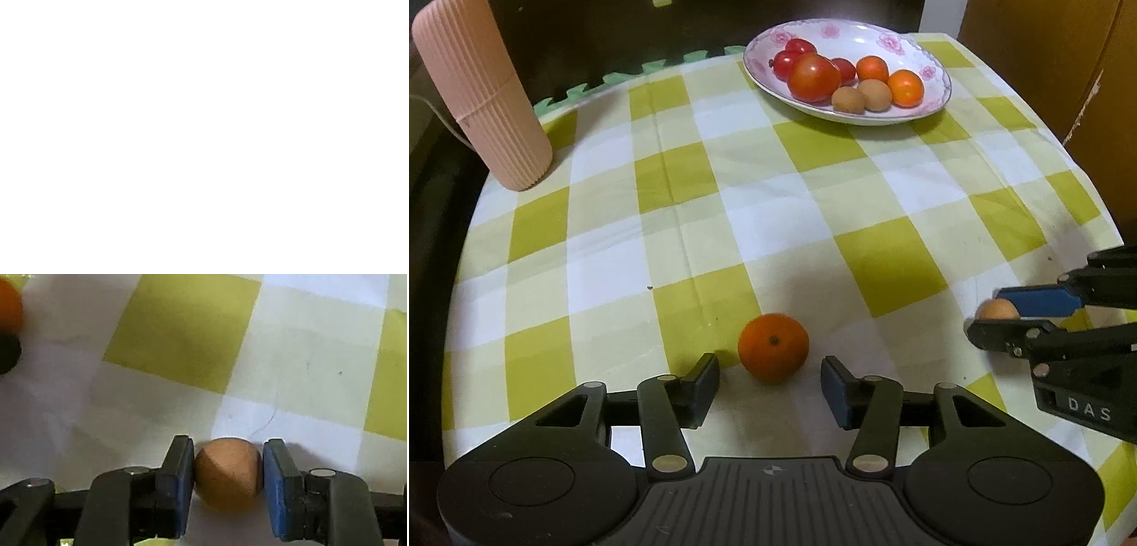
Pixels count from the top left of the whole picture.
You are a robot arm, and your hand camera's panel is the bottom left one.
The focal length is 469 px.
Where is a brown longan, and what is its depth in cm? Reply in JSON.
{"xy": [227, 473], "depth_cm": 13.6}
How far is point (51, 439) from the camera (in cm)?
18.3
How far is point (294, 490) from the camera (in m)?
0.103
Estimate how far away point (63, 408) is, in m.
0.190
